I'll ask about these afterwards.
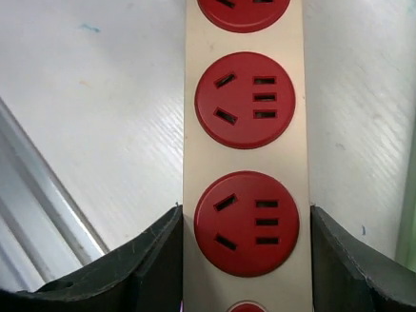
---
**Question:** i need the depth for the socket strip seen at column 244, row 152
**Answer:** Approx. 13.1 centimeters

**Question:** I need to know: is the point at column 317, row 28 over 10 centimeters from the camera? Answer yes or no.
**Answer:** Yes

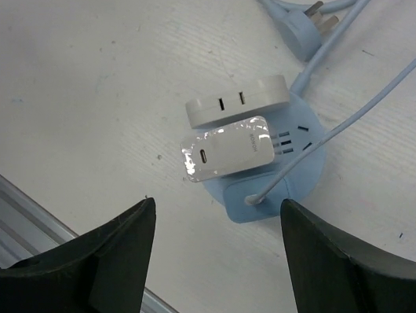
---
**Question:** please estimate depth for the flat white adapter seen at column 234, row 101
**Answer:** Approx. 18.0 centimeters

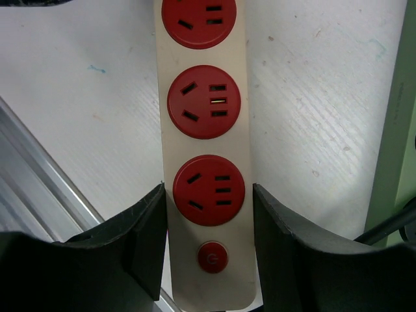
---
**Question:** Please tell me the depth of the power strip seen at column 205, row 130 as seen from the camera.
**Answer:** Approx. 12.5 centimeters

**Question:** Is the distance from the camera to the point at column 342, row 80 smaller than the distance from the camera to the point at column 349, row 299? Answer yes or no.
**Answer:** No

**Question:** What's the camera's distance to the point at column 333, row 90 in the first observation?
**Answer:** Approx. 20.1 centimeters

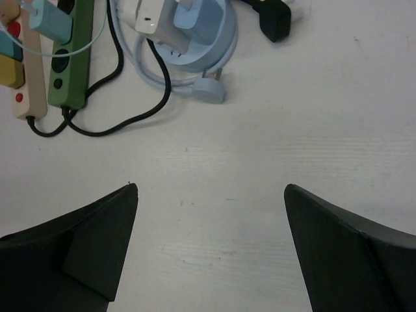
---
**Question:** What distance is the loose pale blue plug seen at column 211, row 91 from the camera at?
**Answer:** Approx. 27.3 centimeters

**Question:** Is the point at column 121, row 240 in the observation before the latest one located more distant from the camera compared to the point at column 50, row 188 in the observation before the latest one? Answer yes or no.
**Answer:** No

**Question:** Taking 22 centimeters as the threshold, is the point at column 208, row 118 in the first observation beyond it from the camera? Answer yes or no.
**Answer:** No

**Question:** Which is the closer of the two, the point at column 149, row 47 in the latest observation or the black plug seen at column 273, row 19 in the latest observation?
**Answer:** The black plug seen at column 273, row 19 in the latest observation

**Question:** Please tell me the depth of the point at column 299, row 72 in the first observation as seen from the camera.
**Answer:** Approx. 13.3 centimeters

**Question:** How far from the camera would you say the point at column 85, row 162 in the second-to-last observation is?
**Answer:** Approx. 20.6 centimeters

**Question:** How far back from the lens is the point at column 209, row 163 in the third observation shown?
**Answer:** Approx. 12.6 centimeters

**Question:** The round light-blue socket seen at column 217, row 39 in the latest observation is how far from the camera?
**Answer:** Approx. 27.4 centimeters

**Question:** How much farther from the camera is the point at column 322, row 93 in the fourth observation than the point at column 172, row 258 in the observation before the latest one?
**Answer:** 12.5 centimeters

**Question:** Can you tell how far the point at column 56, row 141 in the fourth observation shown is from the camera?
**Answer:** Approx. 40.9 centimeters

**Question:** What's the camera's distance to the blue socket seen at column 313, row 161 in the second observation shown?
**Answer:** Approx. 22.4 centimeters

